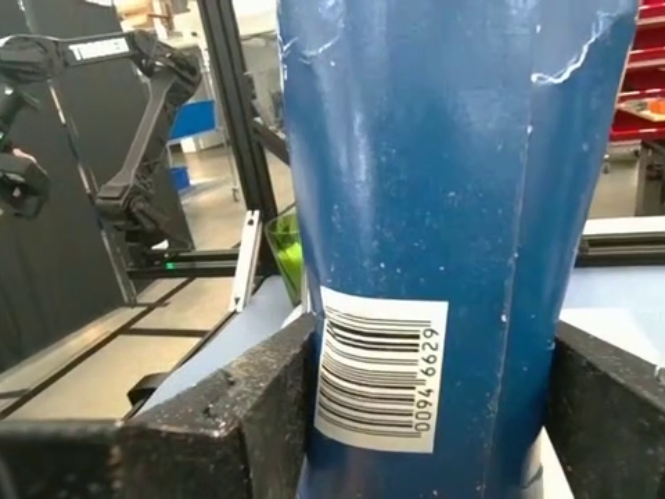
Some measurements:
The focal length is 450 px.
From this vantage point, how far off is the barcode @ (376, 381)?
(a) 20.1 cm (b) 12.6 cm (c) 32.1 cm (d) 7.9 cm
(d) 7.9 cm
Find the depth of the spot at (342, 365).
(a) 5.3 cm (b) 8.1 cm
(b) 8.1 cm
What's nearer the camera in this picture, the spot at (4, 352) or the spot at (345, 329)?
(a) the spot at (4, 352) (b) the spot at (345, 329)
(b) the spot at (345, 329)
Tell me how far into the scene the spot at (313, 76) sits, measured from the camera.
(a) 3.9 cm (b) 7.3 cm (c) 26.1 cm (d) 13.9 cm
(b) 7.3 cm
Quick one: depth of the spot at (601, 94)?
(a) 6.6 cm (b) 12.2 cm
(a) 6.6 cm
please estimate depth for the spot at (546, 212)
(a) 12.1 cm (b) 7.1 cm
(b) 7.1 cm
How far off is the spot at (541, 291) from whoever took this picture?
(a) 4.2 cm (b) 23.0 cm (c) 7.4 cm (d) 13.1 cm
(c) 7.4 cm
